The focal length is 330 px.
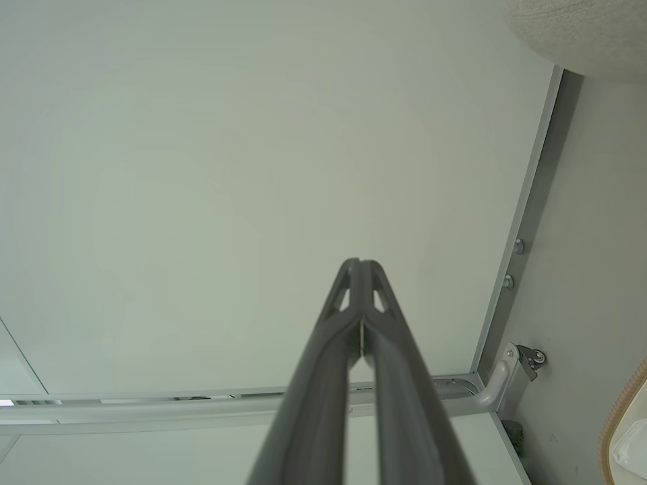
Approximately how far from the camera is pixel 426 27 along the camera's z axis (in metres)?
0.515

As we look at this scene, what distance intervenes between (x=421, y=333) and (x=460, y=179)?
403 mm

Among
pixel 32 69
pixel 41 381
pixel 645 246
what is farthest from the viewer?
pixel 41 381

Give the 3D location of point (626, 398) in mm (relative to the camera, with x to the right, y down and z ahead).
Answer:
(345, 179, 339)

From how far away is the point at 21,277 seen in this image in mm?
700

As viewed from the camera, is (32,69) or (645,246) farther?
(32,69)

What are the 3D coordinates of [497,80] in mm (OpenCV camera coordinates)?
(304, -284, 549)

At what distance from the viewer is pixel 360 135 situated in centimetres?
59.5

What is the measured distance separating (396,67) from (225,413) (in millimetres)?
853

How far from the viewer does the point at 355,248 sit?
703mm

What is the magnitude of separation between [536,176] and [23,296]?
3.758 feet

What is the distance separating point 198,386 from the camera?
870mm

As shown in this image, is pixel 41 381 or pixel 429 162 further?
pixel 41 381

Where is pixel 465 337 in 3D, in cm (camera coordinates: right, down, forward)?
(37.1, 24.9, 83.6)

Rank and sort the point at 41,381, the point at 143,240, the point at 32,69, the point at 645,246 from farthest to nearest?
the point at 41,381
the point at 143,240
the point at 32,69
the point at 645,246

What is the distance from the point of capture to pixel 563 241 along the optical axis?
0.627 metres

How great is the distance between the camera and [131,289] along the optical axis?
72.4 centimetres

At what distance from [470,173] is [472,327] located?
416mm

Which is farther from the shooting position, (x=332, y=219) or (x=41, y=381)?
(x=41, y=381)

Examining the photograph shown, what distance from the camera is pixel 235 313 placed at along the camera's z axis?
0.767m

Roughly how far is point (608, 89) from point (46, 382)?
1359 millimetres

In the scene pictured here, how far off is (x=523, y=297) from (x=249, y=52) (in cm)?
78.6

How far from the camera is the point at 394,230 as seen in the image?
0.685 metres
